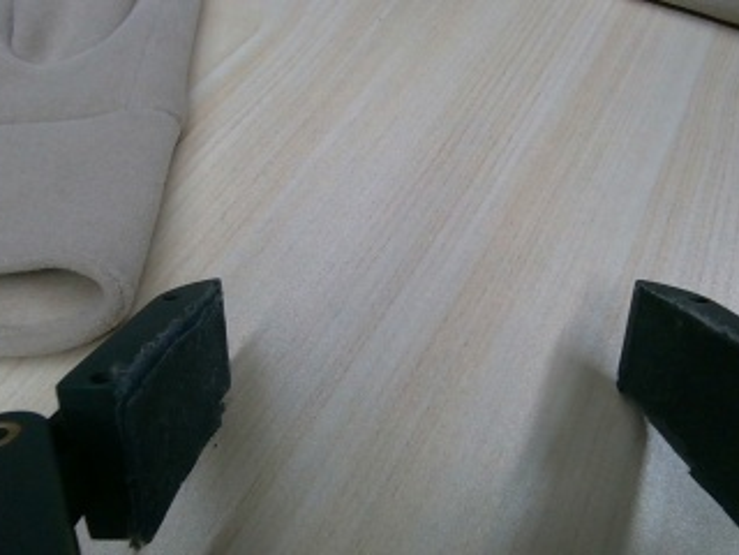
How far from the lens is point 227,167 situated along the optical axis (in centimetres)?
13.1

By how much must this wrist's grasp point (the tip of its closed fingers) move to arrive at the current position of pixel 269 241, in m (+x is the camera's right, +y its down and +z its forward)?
(-0.036, -0.016, 0.008)

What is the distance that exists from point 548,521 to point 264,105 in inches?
4.85

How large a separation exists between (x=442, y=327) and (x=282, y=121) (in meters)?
0.07

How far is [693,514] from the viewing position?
0.09 m

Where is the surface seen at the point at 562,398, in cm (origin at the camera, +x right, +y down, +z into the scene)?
(4.0, 2.5, 10.2)

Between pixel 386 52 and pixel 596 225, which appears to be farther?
pixel 386 52

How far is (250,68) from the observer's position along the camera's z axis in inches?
5.85

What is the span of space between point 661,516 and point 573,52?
12.7 centimetres

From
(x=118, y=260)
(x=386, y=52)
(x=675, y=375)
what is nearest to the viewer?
(x=675, y=375)

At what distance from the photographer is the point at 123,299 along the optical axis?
4.19 inches

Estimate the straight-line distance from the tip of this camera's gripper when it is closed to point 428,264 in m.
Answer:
0.01

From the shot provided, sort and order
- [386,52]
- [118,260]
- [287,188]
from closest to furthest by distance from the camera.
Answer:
[118,260]
[287,188]
[386,52]

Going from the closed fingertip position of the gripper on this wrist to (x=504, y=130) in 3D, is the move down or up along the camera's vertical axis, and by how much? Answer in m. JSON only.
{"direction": "up", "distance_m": 0.047}

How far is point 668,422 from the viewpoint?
0.260 ft

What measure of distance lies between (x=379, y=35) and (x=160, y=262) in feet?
0.31

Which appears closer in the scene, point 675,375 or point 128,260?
point 675,375

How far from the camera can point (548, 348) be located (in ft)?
0.35

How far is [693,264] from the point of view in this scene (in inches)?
4.56

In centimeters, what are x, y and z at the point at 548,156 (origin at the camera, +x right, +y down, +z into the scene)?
(4.7, -3.2, 13.1)

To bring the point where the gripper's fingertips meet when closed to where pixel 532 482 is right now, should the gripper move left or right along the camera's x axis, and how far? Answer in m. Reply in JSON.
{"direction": "right", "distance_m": 0.019}

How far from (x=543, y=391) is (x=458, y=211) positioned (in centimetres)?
4.7

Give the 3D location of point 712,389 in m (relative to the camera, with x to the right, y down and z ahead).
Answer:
(0.049, 0.016, 0.070)

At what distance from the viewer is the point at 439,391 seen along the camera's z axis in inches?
4.08

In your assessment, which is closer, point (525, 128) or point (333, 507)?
point (333, 507)

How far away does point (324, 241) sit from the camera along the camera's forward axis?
0.12 meters

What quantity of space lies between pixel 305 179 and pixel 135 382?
7.8 centimetres
